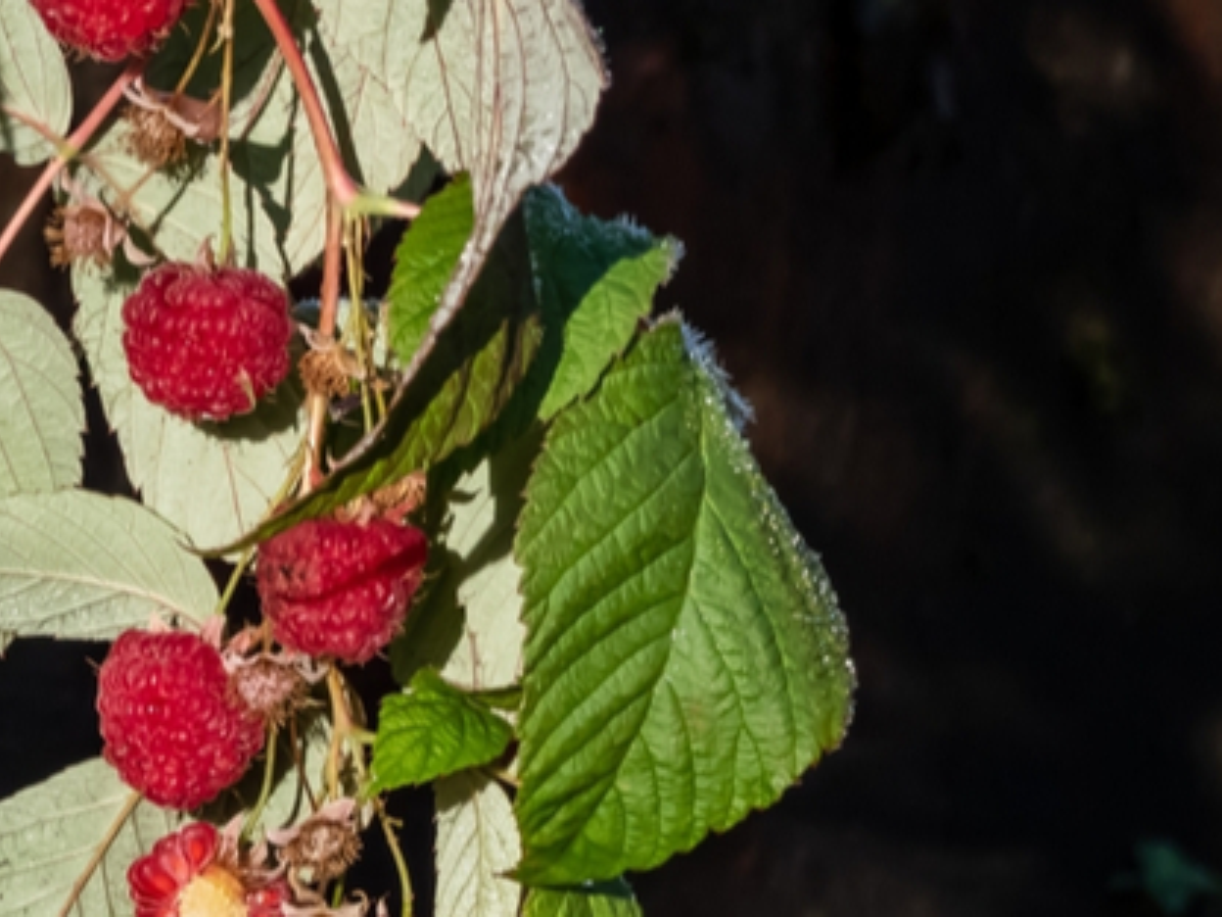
width of the ripe raspberry near (x=174, y=718) in scene	0.8 in
lens-to-ripe raspberry near (x=174, y=718) distance	9.4 in
the reddish stem near (x=54, y=171) depth	10.1 in
